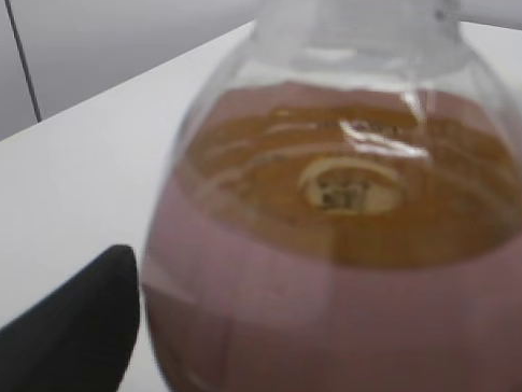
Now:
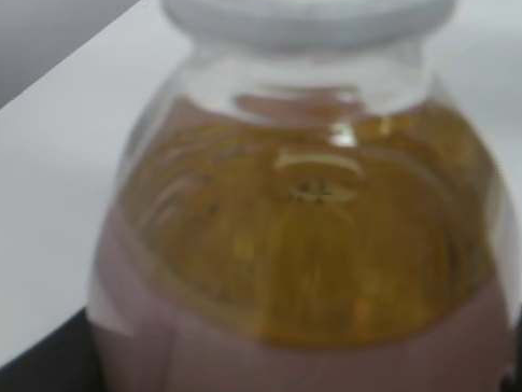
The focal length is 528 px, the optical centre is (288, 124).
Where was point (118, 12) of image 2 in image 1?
[178, 41]
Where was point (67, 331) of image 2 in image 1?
on the gripper
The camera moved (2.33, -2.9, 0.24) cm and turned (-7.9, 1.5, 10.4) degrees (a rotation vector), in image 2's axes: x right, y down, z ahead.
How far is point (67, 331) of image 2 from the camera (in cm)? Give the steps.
Same point in image 1: it moves with the camera, so can't triangulate
Depth ≈ 8.4 cm
